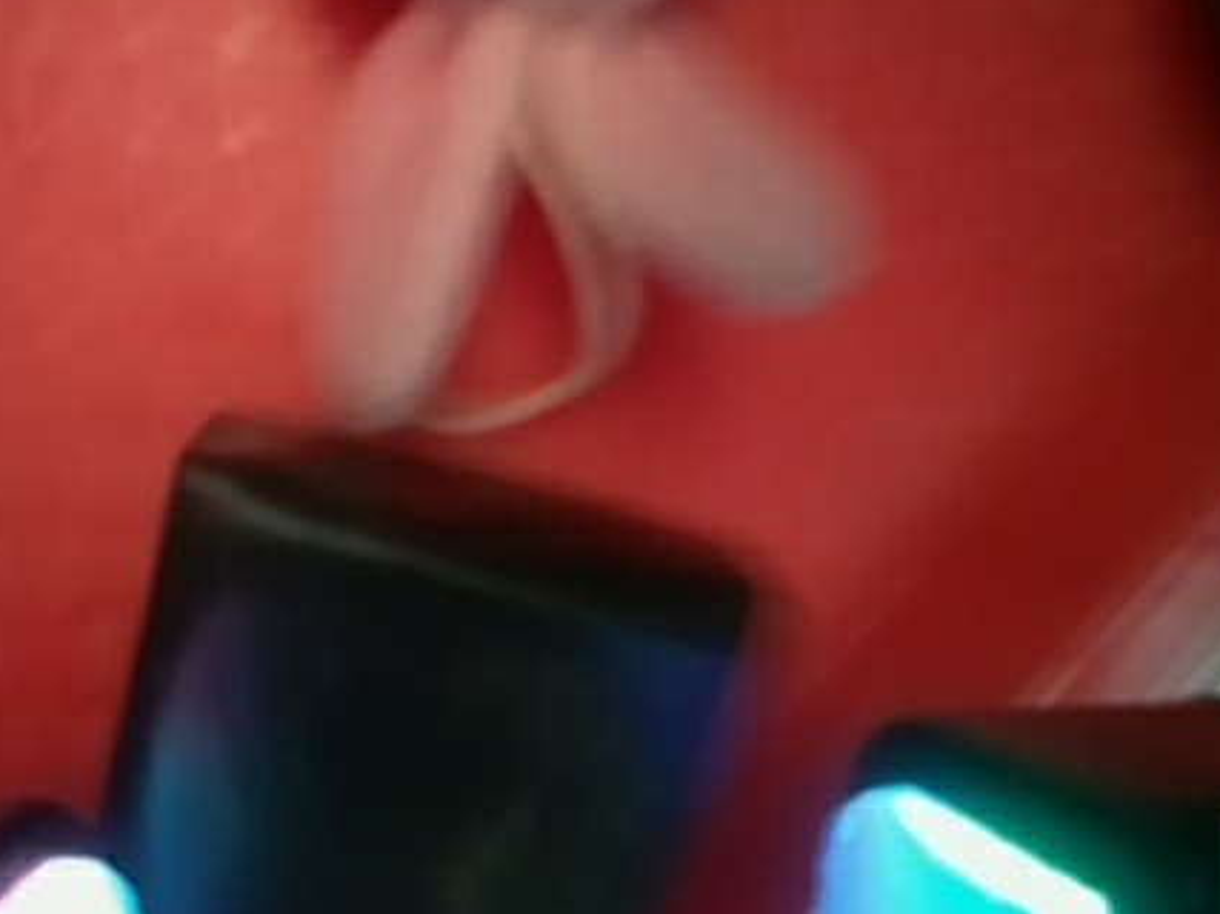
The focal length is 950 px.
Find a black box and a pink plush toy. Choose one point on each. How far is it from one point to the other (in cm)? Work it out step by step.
Black box: at (427, 755), depth ~ 6.7 cm
Pink plush toy: at (532, 29), depth ~ 6.6 cm
Difference across the image ~ 5.2 cm
Depth difference = 6.7 - 6.6 = 0.1 cm
Total distance = sqrt(difference across the image**2 + depth difference**2) = sqrt(5.2**2 + 0.1**2) = 5.2 cm
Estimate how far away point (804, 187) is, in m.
0.07
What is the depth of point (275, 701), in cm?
6.6
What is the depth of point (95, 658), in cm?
8.5
